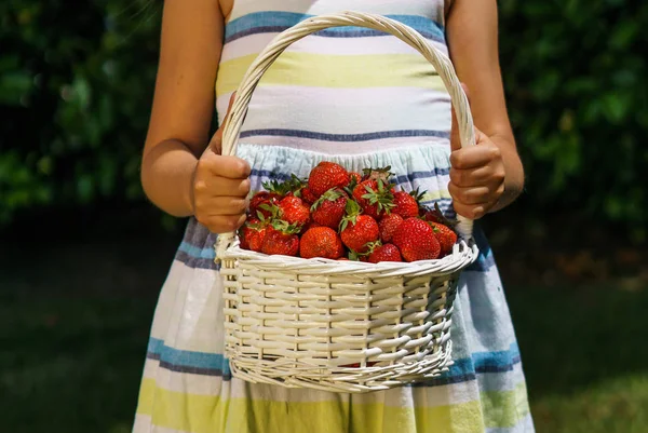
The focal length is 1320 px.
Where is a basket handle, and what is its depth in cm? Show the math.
Position in the image: (342, 22)
Edge pixels: (245, 73), (459, 84)
Size in pixels = sqrt((459 - 245)^2 + (84 - 73)^2) = 214 px
Actual size ≈ 19.0 cm
Distance = focal length * actual size / size in pixels = 1320 * 19.0 / 214 = 117.2 cm
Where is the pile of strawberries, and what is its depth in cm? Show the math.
Position in the image: (345, 219)
Edge pixels: (250, 211), (450, 226)
Size in pixels = sqrt((450 - 250)^2 + (226 - 211)^2) = 201 px
Actual size ≈ 18.1 cm
Distance = focal length * actual size / size in pixels = 1320 * 18.1 / 201 = 118.9 cm
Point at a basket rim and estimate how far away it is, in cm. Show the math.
Position in the image: (355, 268)
Edge pixels: (221, 259), (472, 261)
Size in pixels = sqrt((472 - 221)^2 + (261 - 259)^2) = 251 px
Actual size ≈ 21.2 cm
Distance = focal length * actual size / size in pixels = 1320 * 21.2 / 251 = 111.5 cm
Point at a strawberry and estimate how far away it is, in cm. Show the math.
Position in the image: (358, 228)
Edge pixels: (349, 200), (365, 251)
Size in pixels = sqrt((365 - 349)^2 + (251 - 200)^2) = 53 px
Actual size ≈ 4.7 cm
Distance = focal length * actual size / size in pixels = 1320 * 4.7 / 53 = 117.1 cm
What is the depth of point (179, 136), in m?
1.333
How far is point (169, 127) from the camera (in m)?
1.336
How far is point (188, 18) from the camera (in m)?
1.329
